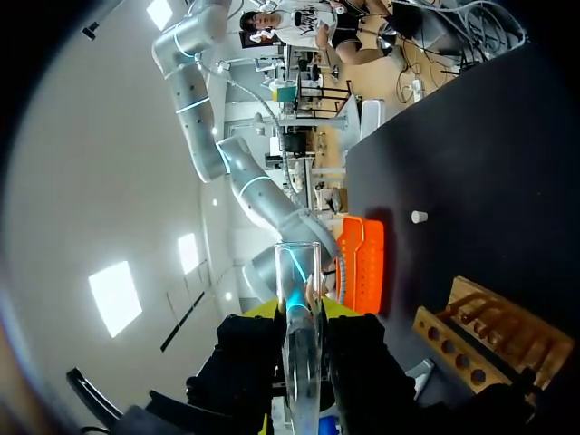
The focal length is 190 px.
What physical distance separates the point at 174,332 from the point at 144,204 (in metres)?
1.75

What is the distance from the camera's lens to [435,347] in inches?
6.25

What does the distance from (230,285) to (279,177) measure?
3306 mm

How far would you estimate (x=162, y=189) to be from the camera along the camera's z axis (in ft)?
7.20

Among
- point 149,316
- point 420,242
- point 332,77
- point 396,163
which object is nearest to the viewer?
point 420,242

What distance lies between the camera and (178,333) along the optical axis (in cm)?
203.4

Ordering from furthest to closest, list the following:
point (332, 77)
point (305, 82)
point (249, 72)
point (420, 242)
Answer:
point (249, 72)
point (305, 82)
point (332, 77)
point (420, 242)

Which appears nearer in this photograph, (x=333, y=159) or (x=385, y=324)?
(x=385, y=324)

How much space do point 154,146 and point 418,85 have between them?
2.98 m

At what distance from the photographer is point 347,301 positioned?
58.2cm

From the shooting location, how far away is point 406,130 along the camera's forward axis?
1.007ft

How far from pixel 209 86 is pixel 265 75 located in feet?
5.71

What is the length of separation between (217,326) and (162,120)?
13.415ft

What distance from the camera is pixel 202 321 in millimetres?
2924

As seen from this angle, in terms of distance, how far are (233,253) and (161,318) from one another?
353.3 cm

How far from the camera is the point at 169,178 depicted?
2.40 metres

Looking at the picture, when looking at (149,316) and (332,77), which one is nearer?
(149,316)

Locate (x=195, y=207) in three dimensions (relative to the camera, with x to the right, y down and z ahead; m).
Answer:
(-2.032, -0.389, 3.366)

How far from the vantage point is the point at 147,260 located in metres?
1.74

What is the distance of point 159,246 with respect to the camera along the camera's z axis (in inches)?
80.66

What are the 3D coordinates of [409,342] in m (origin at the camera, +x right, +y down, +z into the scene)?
(0.247, 0.259, 0.324)

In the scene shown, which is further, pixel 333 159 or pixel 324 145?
pixel 324 145

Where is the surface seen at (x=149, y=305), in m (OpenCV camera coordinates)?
(-1.745, 0.923, 1.604)
